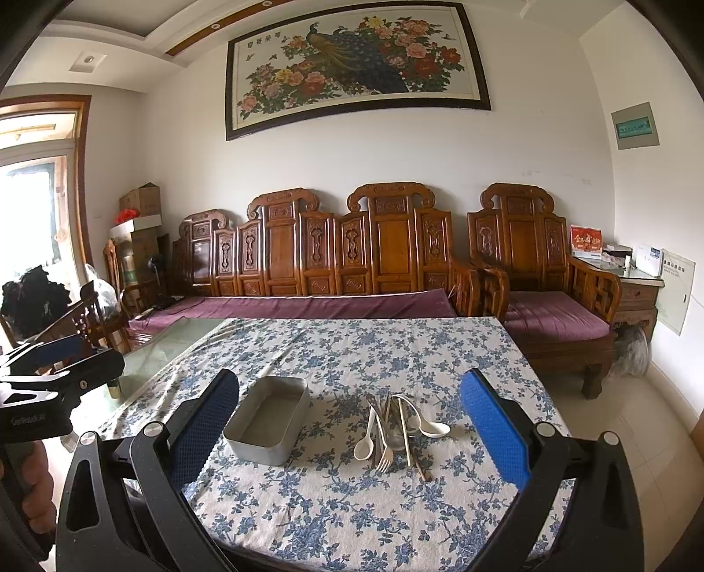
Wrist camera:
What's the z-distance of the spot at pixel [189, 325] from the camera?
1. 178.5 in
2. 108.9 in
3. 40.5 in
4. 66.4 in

3.

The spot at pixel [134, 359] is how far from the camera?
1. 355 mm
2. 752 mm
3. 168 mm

2.

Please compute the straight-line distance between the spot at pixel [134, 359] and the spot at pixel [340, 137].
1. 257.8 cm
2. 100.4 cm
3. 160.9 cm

3.

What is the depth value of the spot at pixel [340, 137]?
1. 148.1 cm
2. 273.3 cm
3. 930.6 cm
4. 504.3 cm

1.

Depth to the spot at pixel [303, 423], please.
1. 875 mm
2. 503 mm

2.

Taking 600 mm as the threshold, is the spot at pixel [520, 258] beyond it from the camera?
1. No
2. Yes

2.

